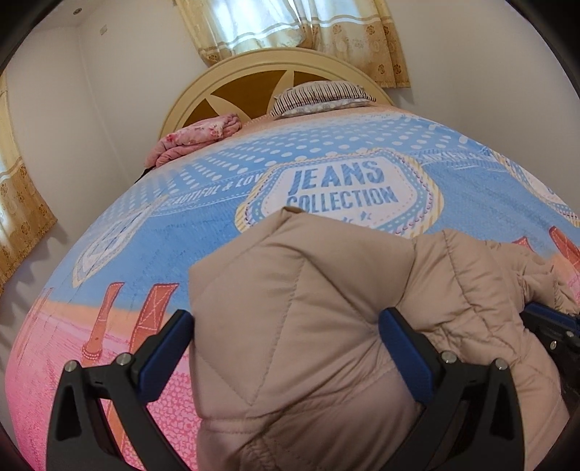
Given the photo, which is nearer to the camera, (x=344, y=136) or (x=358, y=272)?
(x=358, y=272)

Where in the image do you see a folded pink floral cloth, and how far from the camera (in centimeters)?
(195,139), 102.4 centimeters

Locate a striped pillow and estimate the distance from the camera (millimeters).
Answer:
(319, 96), 1062 millimeters

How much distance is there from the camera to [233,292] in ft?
0.328

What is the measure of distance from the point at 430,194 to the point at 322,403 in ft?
1.089

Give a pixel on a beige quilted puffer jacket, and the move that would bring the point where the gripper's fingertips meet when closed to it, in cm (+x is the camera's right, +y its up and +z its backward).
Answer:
(308, 308), offset (1.1, 0.8, 3.9)

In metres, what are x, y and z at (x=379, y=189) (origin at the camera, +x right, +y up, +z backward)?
(0.154, 0.092, -0.323)

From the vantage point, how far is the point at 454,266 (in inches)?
3.77

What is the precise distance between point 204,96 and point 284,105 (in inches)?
26.49

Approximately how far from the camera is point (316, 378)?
0.076 meters

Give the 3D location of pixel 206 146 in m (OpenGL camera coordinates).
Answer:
(-0.407, 0.532, -1.046)

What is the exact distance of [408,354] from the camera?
7.2cm

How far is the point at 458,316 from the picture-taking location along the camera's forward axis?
0.264 ft

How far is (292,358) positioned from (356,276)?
0.162 feet

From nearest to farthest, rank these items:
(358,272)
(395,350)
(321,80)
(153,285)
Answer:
(395,350) < (358,272) < (153,285) < (321,80)

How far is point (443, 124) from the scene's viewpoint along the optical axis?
1.273 metres

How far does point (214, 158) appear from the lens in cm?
75.5

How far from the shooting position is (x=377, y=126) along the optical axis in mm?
625

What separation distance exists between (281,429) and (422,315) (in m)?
0.086

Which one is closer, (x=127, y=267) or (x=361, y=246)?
(x=361, y=246)

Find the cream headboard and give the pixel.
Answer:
[203,86]
